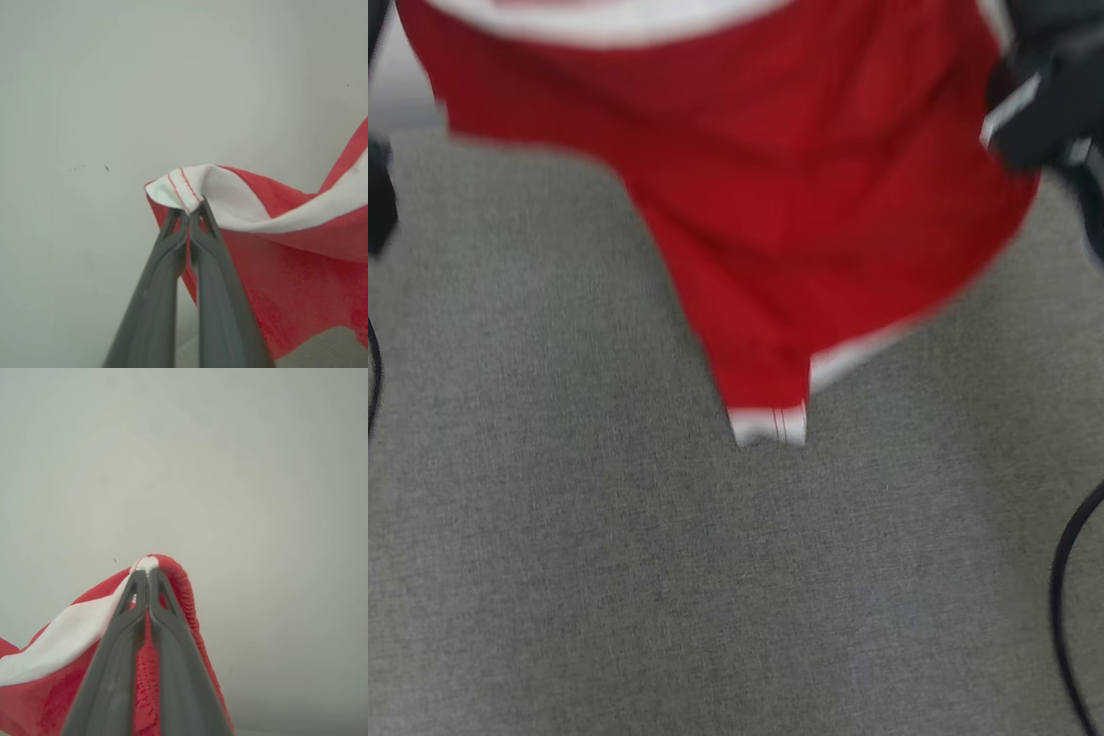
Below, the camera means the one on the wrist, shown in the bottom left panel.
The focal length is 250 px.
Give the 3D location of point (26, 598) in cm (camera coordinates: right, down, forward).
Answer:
(-35.0, 10.6, 52.0)

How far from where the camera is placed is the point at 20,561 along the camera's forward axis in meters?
0.489

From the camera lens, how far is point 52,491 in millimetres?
425

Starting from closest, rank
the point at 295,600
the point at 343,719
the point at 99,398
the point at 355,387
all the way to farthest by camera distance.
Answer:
the point at 355,387 → the point at 99,398 → the point at 295,600 → the point at 343,719

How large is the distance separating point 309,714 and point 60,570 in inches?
21.74

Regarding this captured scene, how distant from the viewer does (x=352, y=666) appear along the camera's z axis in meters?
0.439

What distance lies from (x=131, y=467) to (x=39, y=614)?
39.1 centimetres

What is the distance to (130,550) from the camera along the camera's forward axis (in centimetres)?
43.7

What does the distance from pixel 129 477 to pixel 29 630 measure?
1.449 feet

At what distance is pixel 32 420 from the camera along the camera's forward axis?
15.39 inches

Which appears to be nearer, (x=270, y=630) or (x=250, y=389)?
(x=250, y=389)

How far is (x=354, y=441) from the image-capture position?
33.3cm

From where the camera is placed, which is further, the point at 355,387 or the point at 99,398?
the point at 99,398

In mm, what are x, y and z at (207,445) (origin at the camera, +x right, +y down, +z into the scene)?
(33, -152, 363)

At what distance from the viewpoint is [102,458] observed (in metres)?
0.393

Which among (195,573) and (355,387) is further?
(195,573)

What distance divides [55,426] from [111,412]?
10.5 cm

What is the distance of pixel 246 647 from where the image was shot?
46.3cm

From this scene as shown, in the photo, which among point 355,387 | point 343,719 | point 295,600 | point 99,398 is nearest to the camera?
point 355,387

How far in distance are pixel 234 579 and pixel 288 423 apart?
0.237 meters

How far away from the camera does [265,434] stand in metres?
0.346

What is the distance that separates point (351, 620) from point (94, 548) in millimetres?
442

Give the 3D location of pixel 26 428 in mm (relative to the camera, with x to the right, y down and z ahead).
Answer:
(-271, -214, 397)
